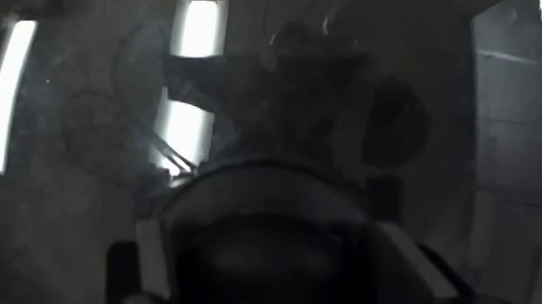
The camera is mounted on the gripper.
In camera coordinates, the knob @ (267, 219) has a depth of 6.5 in.
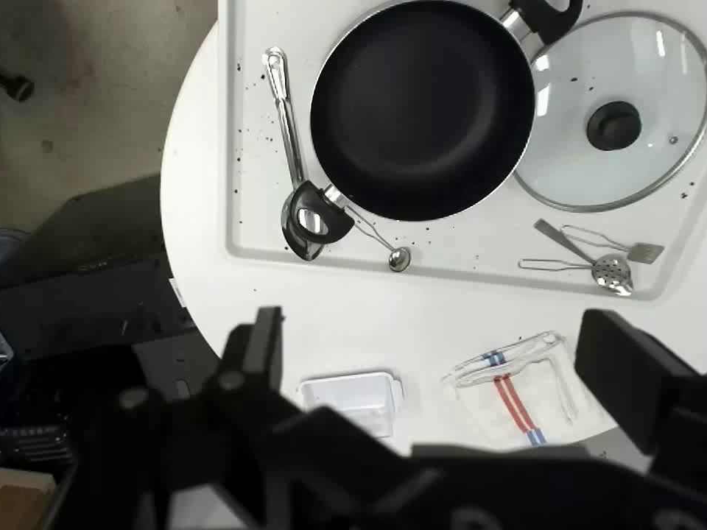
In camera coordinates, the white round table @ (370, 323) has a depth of 34.1 in.
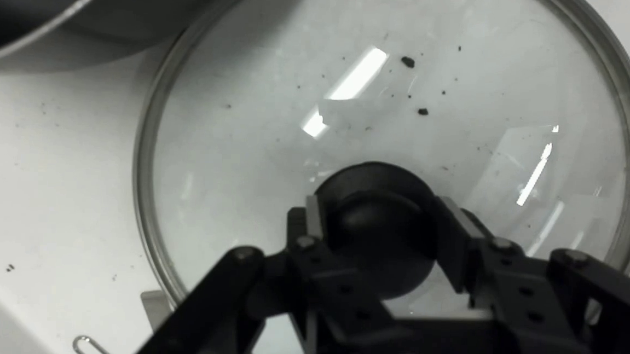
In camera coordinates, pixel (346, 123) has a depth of 8.2 in.
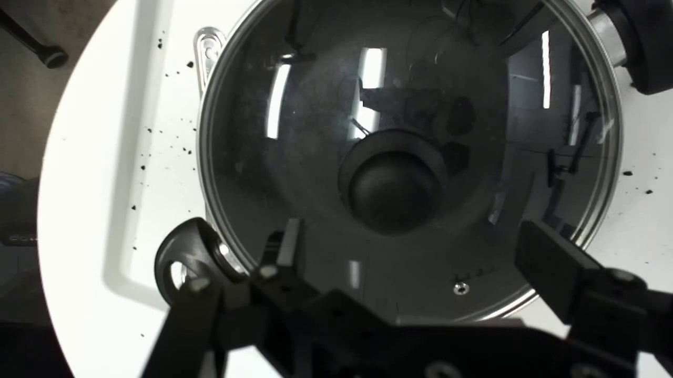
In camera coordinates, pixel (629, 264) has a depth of 13.8 in.
